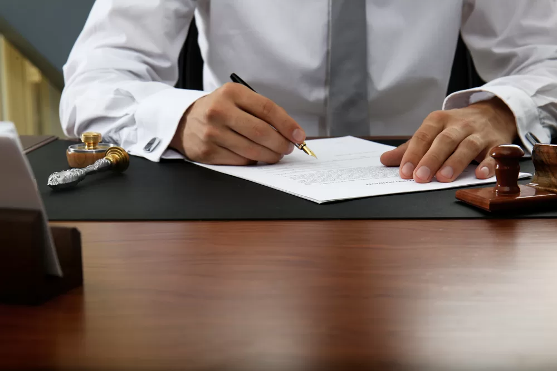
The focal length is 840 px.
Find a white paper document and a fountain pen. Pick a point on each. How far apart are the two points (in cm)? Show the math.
White paper document: at (341, 172), depth ≈ 73.4 cm
Fountain pen: at (298, 146), depth ≈ 80.0 cm
Offset across the image ≈ 4.5 cm
Depth offset = 80.0 − 73.4 = 6.6 cm
Total distance = √(offset across the image² + depth offset²) = √(4.5² + 6.6²) = 8.0 cm
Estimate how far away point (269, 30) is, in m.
1.15
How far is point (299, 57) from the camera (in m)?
1.15
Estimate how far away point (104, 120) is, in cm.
93.2
